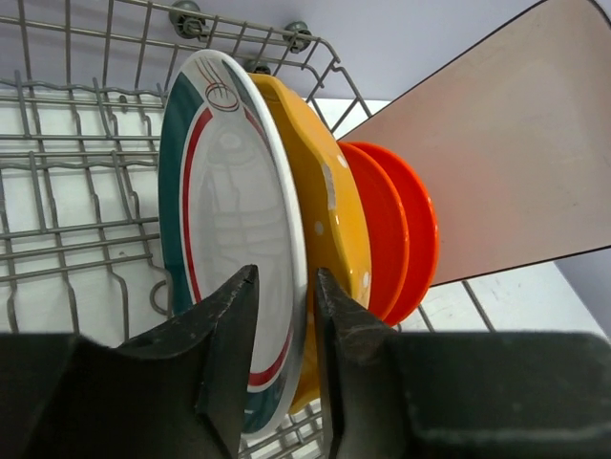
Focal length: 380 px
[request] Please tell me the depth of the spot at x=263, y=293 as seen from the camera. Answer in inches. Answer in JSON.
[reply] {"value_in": 7}
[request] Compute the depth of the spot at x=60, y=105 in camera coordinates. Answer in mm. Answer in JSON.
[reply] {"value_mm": 322}
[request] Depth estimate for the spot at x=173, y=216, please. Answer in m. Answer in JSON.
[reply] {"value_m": 0.27}
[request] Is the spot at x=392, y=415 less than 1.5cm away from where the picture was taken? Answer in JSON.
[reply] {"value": false}
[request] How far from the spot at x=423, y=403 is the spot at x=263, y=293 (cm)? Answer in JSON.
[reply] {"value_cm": 16}
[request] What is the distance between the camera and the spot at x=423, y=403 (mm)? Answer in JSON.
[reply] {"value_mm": 30}
